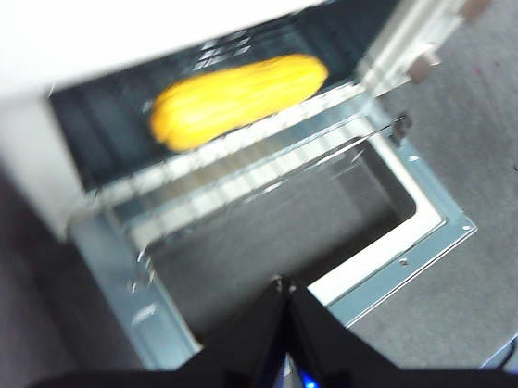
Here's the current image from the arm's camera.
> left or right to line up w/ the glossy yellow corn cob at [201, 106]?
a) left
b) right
a)
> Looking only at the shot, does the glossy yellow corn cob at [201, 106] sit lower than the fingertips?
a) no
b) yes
a)
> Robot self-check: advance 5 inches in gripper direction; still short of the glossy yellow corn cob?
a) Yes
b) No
a)
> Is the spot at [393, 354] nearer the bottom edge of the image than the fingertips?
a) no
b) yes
b)
